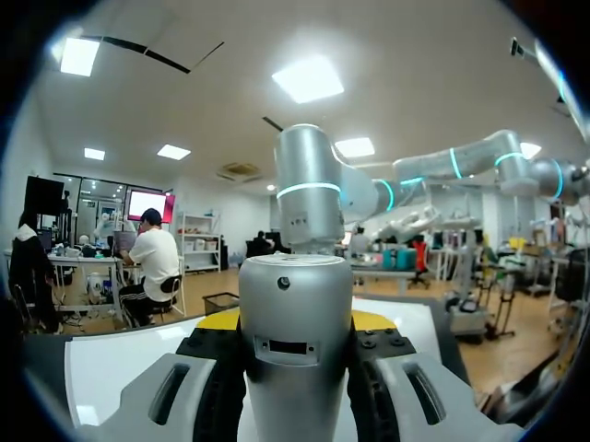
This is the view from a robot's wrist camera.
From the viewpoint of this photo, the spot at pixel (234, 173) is 15.0 feet away.
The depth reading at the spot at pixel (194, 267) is 14.8 feet.
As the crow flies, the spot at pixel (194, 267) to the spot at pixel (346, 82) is 16.6 feet.
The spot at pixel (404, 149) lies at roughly 9.9 feet from the camera.
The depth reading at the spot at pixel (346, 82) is 5.4 feet.
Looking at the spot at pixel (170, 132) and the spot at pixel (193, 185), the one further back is the spot at pixel (193, 185).
